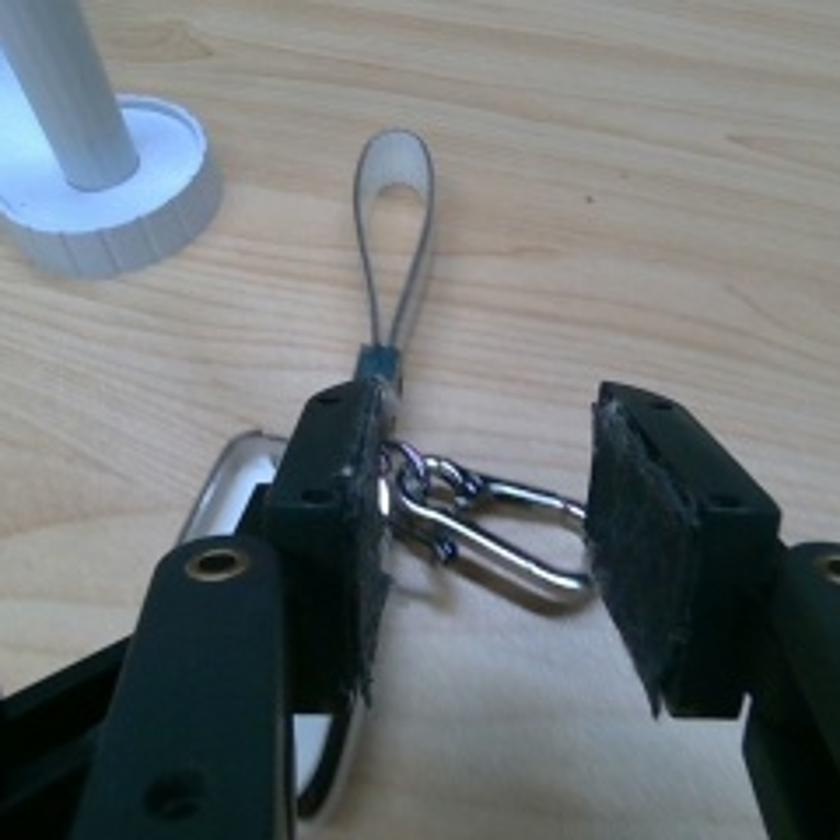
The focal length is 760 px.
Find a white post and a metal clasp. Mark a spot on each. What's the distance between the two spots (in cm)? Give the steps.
White post: at (33, 36), depth ≈ 17.0 cm
Metal clasp: at (428, 516), depth ≈ 15.1 cm
Offset across the image ≈ 13.8 cm
Depth offset = 17.0 − 15.1 = 1.9 cm
Total distance = √(offset across the image² + depth offset²) = √(13.8² + 1.9²) = 13.9 cm
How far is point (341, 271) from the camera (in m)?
0.199
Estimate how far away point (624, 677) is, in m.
0.140
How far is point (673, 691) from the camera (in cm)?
7.7
